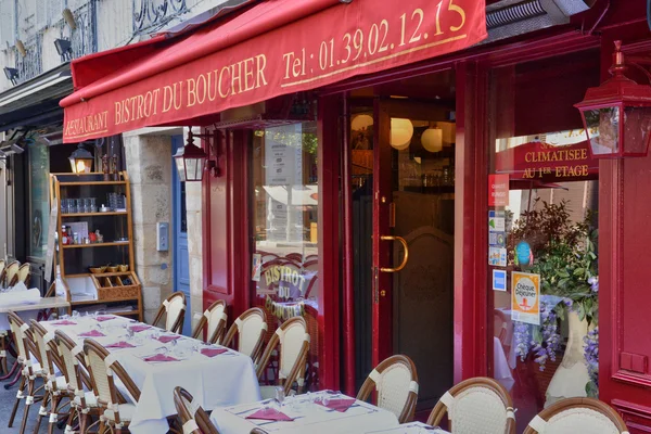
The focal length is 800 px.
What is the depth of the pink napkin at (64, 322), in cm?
736.7
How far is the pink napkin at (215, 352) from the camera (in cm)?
582.0
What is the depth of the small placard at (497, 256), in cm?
491.4
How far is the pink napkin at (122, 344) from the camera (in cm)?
613.3
